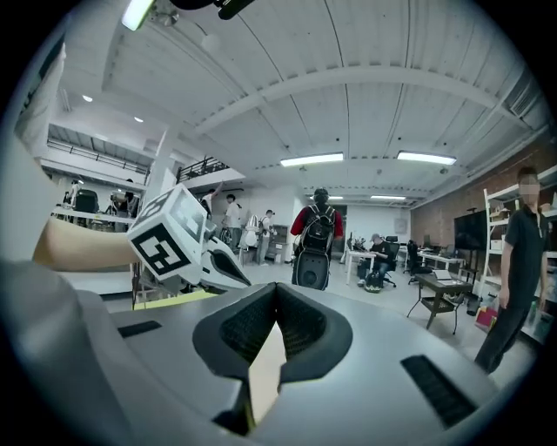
distance camera point (x=242, y=131)
(A) 3 ft
(B) 7 ft
(B)
the depth at point (x=285, y=208)?
(A) 15 ft
(B) 31 ft
(C) 21 ft
(A)
What's the 3D distance point (x=285, y=208) to point (x=236, y=285)?
(A) 5 ft
(B) 15 ft
(C) 8 ft
(D) 25 ft
(B)
Of point (x=266, y=192) and point (x=288, y=269), is the latter farther from the camera?
(A) No
(B) Yes
(A)
need distance point (x=242, y=131) to point (x=365, y=192)
(A) 27 ft
(B) 8 ft
(C) 14 ft
(C)
I want to know how far point (x=365, y=192) is from the camera.
(A) 14 ft
(B) 8 ft
(A)
Let me know whether point (x=236, y=285) is farther from the camera than 0.3 ft.
(A) No
(B) Yes
(B)
Compute the depth of point (x=344, y=182) in camera coordinates.
(A) 13 ft
(B) 2 ft
(C) 7 ft
(D) 4 ft
(A)
